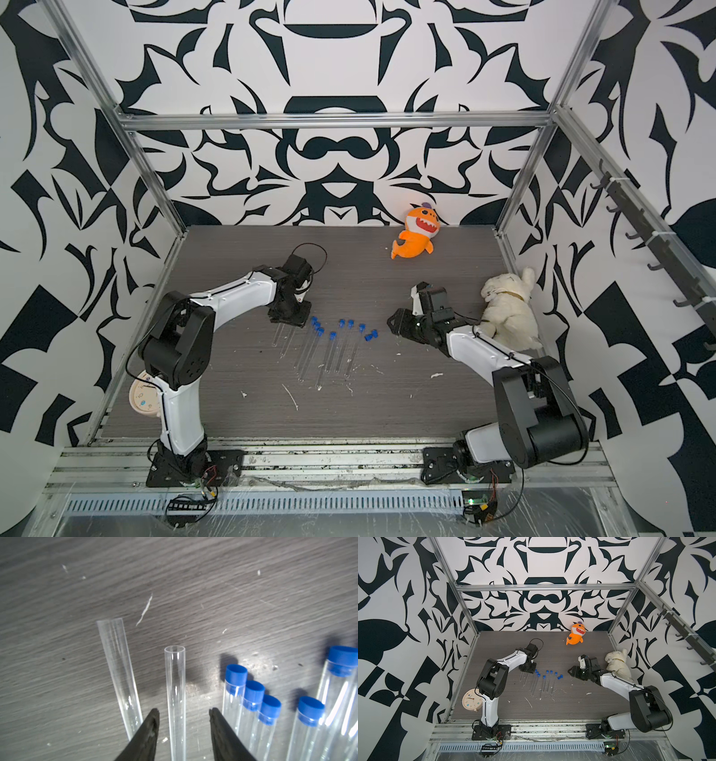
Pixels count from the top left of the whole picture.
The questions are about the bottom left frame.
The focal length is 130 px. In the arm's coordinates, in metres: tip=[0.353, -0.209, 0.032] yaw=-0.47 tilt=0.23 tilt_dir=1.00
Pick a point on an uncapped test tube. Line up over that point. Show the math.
Uncapped test tube: at (175, 682)
Where the gripper would land: (180, 702)
Offset right in the picture ≈ -0.004 m
Offset up in the picture ≈ 0.019 m
Picture right, in the arm's axes = (cos(yaw), sin(yaw)) = (cos(-0.47), sin(-0.47)) = (0.892, -0.453)
Picture up, in the arm's axes = (-sin(yaw), cos(yaw)) = (0.453, 0.892)
Move = offset right × picture right + offset up × picture up = -0.004 × (0.892, -0.453) + 0.019 × (0.453, 0.892) = (0.005, 0.019) m
New position = tip + move = (0.353, -0.209) + (0.005, 0.019) = (0.358, -0.190) m
Distance to move = √(0.005² + 0.019²) = 0.01965 m
Lined up before the move (within 0.02 m)? 0.01965 < 0.02, so yes
